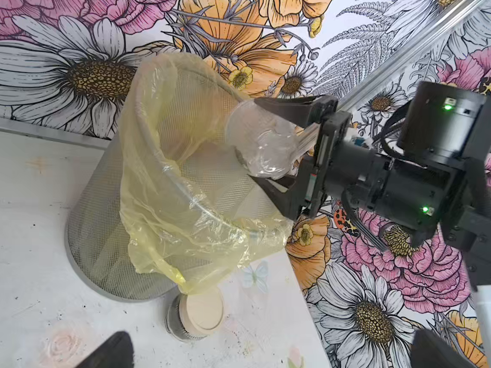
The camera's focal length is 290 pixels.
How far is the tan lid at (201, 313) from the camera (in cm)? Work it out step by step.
Physical size ≈ 7.4 cm
Opposite edges: (180, 318), (224, 308)
Size in pixels = √((224 - 180)² + (318 - 308)²) = 45 px
Distance from the camera = focal length × physical size / size in pixels = 290 × 7.4 / 45 = 47.7 cm
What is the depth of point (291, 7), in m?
0.532
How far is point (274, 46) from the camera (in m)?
0.587
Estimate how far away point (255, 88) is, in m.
0.659
